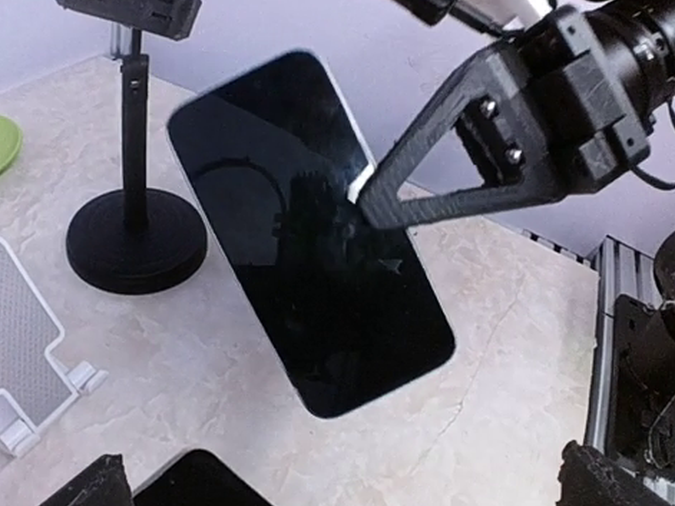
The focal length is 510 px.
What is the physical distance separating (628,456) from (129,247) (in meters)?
0.390

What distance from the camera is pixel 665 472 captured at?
290 mm

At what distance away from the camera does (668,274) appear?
0.308 metres

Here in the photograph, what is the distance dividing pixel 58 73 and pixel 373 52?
0.415 m

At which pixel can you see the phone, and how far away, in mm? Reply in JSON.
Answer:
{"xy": [310, 234], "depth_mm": 194}

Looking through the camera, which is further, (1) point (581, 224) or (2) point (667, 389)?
(1) point (581, 224)

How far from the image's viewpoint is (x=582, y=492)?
0.084 m

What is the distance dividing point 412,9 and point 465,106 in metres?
0.062

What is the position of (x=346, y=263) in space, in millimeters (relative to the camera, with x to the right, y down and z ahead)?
(3, 4, 195)

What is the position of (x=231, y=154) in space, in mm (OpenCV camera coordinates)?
(-41, -38, 190)

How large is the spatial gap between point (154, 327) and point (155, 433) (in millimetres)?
80

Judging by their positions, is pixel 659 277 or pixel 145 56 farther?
pixel 659 277

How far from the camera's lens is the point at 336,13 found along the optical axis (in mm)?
549

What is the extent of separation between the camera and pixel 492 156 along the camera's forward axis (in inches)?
7.59

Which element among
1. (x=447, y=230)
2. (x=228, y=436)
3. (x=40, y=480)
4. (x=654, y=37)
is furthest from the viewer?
(x=447, y=230)

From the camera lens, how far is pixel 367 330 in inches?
7.82

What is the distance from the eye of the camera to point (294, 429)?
28.7 centimetres

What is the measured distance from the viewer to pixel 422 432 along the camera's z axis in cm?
30.3
